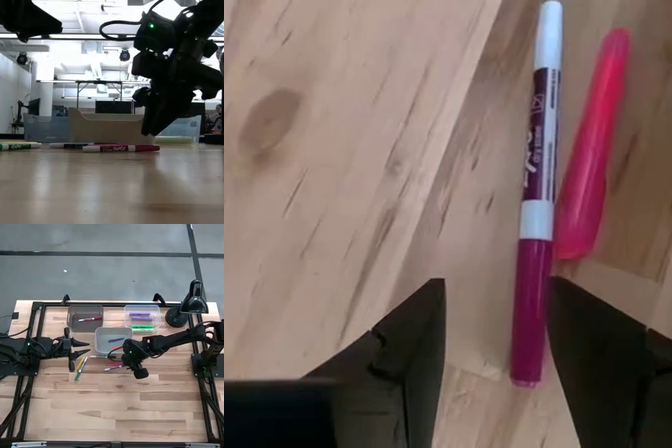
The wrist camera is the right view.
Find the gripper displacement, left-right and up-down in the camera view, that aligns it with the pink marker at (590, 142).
1.3 inches to the right; 1.3 inches up
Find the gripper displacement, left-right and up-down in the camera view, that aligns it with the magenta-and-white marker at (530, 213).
0.5 inches to the right; 0.5 inches up
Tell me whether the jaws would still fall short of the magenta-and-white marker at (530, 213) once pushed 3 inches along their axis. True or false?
False
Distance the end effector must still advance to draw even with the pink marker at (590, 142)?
About 1.7 inches
